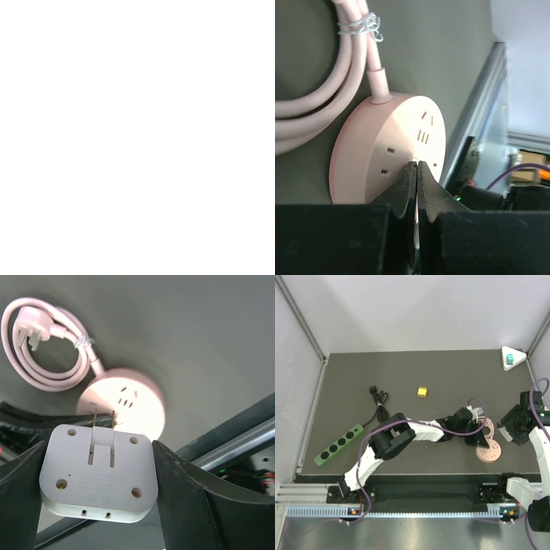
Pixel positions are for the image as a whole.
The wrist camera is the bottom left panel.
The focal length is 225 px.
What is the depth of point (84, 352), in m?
0.25
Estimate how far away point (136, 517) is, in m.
0.11
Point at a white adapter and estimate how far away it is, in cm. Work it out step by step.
Position in the image: (101, 447)
Edge pixels: (42, 467), (157, 479)
Apparent size = sqrt((157 - 42)**2 + (479 - 467)**2) = 116 px
Real size ~ 6.4 cm
Distance = focal length * real size / apparent size = 225 * 6.4 / 116 = 12.4 cm
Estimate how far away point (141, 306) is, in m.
0.22
